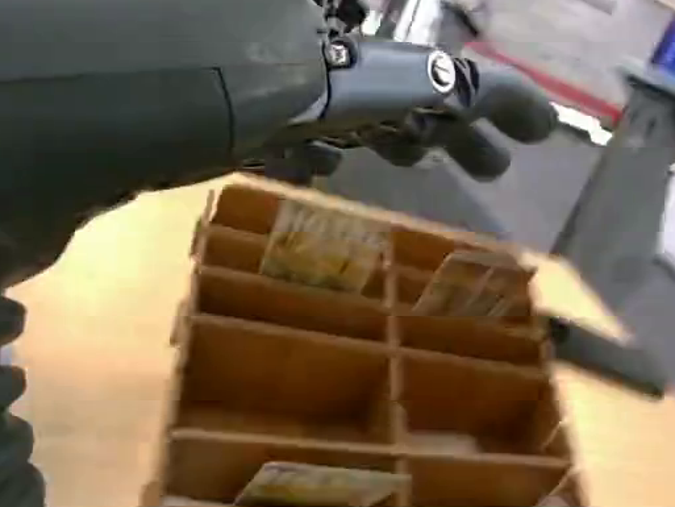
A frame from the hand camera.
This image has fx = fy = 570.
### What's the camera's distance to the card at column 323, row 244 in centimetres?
29.3

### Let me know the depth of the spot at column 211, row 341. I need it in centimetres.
26.1

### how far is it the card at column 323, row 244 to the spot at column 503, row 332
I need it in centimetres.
11.3

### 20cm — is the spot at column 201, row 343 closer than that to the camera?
no

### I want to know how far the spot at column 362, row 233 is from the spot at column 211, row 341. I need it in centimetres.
9.2

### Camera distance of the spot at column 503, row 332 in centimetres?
31.3

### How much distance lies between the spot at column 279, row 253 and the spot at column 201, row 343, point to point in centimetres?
5.9

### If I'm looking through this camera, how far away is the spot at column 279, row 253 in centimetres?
29.2

